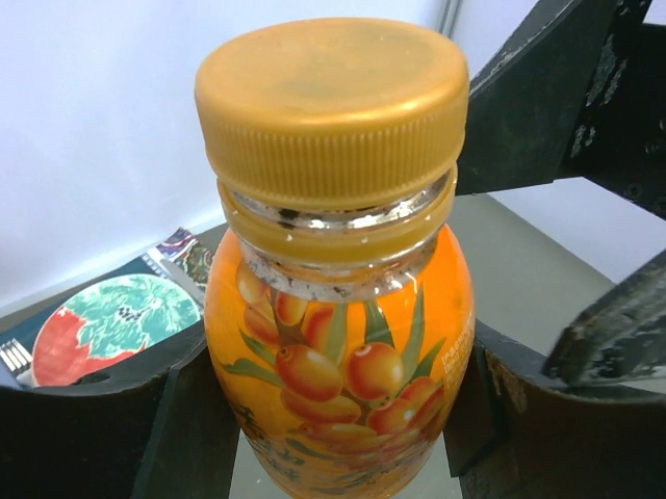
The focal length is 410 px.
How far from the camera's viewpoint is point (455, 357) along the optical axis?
8.0 cm

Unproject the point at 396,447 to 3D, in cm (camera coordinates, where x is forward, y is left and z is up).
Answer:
(8.3, -1.2, -4.0)

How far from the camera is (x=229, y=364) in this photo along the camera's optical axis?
0.08 m

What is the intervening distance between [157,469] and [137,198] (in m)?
0.68

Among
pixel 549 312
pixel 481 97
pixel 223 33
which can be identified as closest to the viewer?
pixel 481 97

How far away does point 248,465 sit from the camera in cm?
49.9

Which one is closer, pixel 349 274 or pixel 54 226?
pixel 349 274

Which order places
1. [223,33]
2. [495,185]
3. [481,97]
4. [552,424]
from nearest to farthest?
[552,424], [481,97], [495,185], [223,33]

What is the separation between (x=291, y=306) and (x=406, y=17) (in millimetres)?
872

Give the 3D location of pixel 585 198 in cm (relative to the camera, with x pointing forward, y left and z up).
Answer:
(76.8, -47.1, 9.9)

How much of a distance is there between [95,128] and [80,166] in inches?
2.45

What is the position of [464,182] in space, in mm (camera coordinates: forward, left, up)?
(127, -39, 21)

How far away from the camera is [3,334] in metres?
0.58

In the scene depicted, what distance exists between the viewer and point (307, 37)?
0.06 m

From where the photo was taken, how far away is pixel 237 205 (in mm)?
61

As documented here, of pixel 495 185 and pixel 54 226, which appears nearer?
pixel 495 185

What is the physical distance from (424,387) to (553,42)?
99 mm

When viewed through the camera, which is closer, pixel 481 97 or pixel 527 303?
pixel 481 97

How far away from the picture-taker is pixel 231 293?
7.8 centimetres

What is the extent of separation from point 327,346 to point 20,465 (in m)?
0.04

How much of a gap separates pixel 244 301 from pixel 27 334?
0.67 m

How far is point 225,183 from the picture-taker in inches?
2.33

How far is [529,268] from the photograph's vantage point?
2.510 feet
